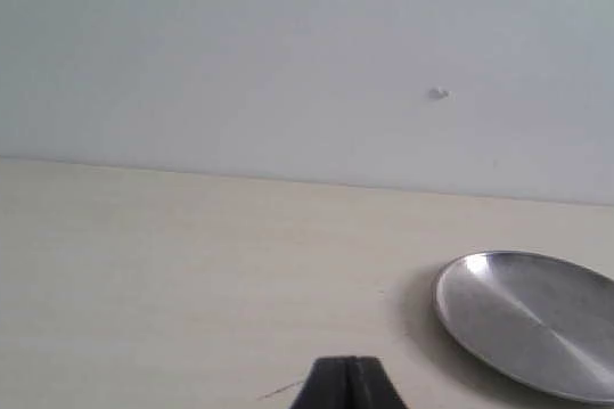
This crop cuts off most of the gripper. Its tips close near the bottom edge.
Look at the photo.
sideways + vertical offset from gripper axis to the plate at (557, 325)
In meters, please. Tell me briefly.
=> Go 0.178 m right and 0.157 m down.
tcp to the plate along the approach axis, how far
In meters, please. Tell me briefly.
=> Roughly 0.323 m.
